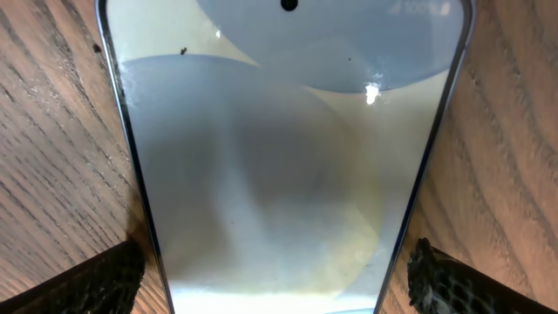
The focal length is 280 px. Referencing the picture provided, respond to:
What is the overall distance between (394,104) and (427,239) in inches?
2.22

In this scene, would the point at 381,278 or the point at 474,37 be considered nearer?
the point at 474,37

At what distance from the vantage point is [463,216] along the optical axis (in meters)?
0.095

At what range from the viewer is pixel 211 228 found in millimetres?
84

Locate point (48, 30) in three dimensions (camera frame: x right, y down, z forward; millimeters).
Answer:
(-53, -29, 64)

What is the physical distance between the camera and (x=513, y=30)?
0.068 m

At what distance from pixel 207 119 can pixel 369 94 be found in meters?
0.039

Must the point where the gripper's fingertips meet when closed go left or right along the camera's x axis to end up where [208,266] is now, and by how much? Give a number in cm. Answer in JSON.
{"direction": "left", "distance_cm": 2.2}

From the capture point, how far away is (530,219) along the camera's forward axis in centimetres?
9.7

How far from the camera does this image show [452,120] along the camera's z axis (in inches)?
3.07

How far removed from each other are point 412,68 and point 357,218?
4.5 cm

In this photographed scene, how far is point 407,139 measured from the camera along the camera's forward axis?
7.6cm

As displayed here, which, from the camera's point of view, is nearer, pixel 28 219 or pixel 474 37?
pixel 474 37

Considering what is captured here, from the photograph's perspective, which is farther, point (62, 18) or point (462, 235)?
point (462, 235)

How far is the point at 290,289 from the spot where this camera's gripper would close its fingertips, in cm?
1.2

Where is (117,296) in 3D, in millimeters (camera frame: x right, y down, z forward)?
(-48, 41, 83)

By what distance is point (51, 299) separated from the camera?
0.060 meters

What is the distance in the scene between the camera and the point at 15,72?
68 mm

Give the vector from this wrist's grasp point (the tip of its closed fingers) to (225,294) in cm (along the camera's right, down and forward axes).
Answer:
(-1.8, 1.3, 0.2)

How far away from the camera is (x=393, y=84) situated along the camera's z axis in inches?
2.64

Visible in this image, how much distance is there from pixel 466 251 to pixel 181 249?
0.329 feet

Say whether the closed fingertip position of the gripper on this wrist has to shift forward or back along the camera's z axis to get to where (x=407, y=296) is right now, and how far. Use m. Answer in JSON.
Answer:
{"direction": "forward", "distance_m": 0.019}

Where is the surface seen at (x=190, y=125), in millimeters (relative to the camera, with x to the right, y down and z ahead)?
(-22, -8, 69)
